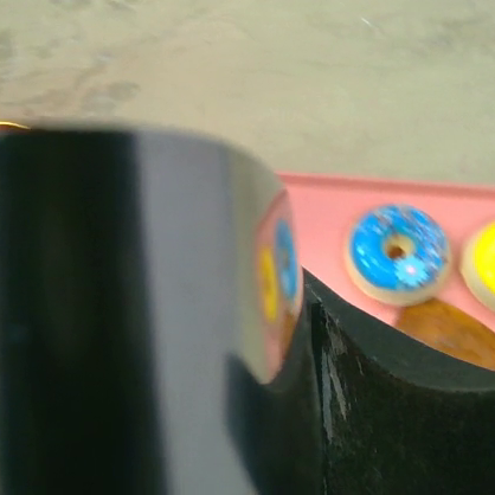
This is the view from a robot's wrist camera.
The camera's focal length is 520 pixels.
The doughnut located at (399, 245) lies at roughly 0.347 m from the camera.
To fit around the doughnut located at (399, 245), the fingers should spread 0.066 m.
